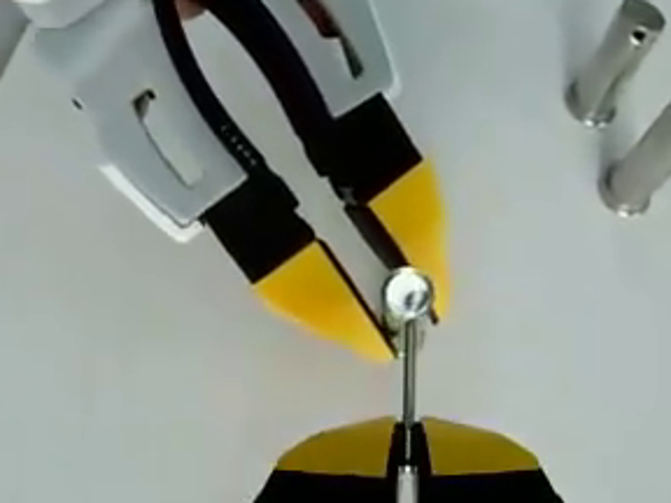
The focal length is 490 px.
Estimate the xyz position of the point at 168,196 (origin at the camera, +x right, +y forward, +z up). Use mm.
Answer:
(-41, 115, 13)

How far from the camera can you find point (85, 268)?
0.196 m

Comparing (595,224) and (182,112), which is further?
(595,224)

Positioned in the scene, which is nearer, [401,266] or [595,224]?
[401,266]

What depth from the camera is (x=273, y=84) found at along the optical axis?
13.1 cm

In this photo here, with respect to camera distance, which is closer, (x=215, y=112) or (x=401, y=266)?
(x=215, y=112)

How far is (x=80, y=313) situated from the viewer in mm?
189

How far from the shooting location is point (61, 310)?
0.190 metres

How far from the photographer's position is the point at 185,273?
0.632ft

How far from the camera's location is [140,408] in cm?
17.5

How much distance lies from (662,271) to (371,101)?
0.149 meters

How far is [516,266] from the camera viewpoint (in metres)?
0.184

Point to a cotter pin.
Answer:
(408, 366)

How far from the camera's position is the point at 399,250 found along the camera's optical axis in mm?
135

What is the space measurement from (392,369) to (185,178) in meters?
0.101

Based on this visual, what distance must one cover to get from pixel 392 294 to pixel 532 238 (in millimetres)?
92

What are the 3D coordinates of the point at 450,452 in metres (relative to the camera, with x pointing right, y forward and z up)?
(0.022, 0.091, -0.041)

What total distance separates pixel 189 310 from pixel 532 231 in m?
0.140
